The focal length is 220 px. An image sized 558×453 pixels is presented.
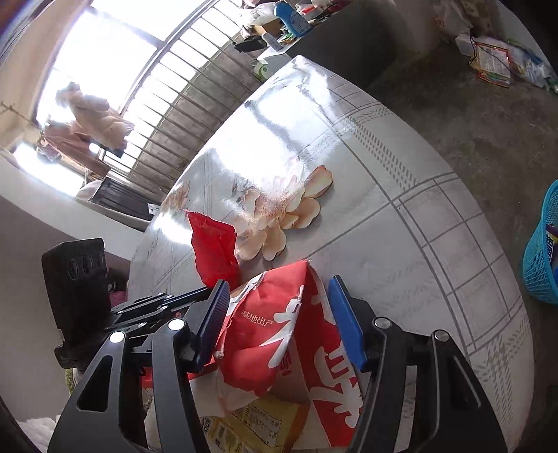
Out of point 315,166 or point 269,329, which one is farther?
point 315,166

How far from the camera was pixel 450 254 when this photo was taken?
0.286ft

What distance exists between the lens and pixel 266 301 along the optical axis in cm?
11.7

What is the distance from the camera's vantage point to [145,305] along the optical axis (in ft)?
0.572

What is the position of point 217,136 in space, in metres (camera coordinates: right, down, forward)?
(-0.117, -0.183, 0.380)

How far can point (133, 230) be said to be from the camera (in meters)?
1.322

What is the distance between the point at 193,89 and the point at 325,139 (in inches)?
87.67

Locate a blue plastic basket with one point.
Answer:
(541, 251)

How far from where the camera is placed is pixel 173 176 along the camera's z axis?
2.387m

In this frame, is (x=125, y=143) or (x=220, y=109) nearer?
(x=125, y=143)

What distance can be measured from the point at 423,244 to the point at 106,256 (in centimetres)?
154.4

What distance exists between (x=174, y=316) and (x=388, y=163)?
0.666 ft

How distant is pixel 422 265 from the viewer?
0.096 meters

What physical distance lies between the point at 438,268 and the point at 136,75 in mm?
2542

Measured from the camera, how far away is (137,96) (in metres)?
1.515

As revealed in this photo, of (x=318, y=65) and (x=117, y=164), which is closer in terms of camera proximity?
(x=318, y=65)

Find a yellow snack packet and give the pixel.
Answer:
(255, 425)

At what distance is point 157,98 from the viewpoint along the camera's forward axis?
1632mm

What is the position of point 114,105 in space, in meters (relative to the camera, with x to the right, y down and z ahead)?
(-1.729, -1.334, 1.484)
